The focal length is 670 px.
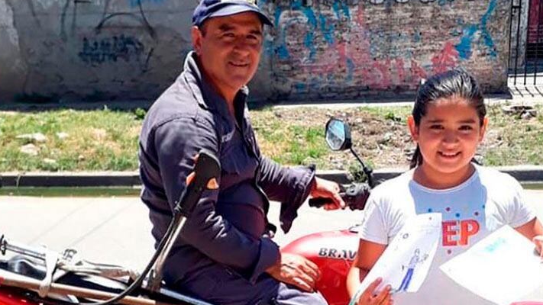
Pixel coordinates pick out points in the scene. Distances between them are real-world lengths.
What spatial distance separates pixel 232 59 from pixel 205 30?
126mm

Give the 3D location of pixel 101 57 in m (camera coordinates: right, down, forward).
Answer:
(-3.07, -1.72, 12.26)

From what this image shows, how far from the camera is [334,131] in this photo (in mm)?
2528

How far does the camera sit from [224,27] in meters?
2.10

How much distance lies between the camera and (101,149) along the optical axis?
845 cm

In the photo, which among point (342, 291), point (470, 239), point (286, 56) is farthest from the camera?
point (286, 56)

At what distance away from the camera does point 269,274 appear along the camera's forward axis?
6.91 ft

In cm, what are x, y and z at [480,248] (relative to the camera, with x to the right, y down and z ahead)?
(55, 25, 177)

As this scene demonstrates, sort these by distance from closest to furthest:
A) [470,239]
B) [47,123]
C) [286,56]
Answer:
[470,239] < [47,123] < [286,56]

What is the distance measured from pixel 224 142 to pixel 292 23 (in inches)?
391

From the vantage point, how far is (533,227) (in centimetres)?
198

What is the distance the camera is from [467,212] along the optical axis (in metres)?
1.90

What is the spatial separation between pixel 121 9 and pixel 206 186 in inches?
430

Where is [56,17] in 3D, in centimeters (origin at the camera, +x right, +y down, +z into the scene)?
(-386, -243, 1213)

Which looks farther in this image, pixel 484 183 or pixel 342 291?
pixel 342 291

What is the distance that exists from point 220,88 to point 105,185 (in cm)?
583

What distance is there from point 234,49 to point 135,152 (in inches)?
258

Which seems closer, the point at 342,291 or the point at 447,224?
the point at 447,224

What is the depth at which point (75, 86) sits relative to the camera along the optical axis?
12.3 m

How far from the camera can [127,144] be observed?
8.73 metres

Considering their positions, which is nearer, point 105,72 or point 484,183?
point 484,183

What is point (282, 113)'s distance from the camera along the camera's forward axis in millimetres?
10570

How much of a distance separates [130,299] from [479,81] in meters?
10.8
